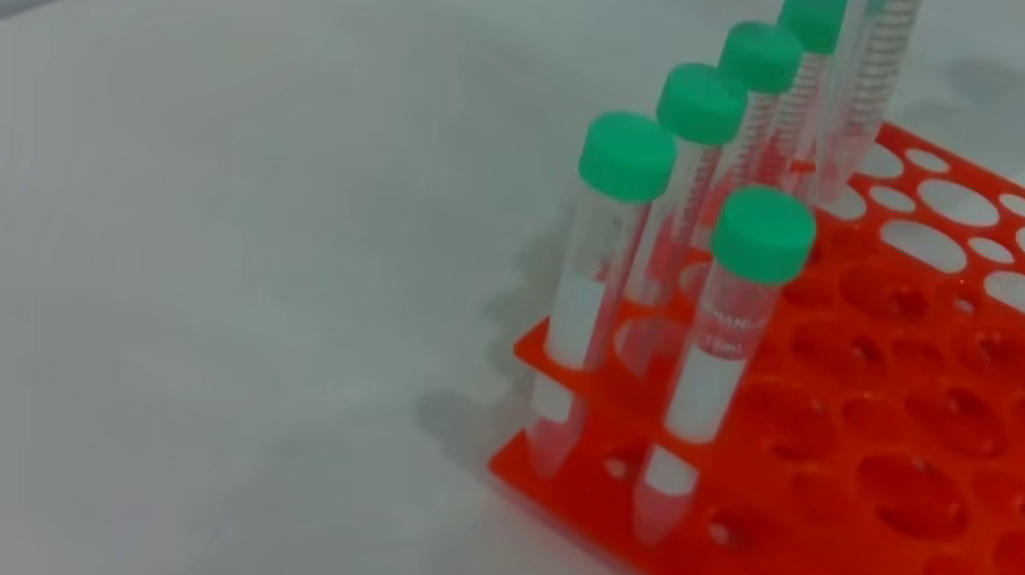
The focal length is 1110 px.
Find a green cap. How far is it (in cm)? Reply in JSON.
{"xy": [761, 239], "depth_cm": 22.5}
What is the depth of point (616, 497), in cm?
31.0
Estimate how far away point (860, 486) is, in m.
0.278
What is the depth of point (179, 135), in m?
0.406
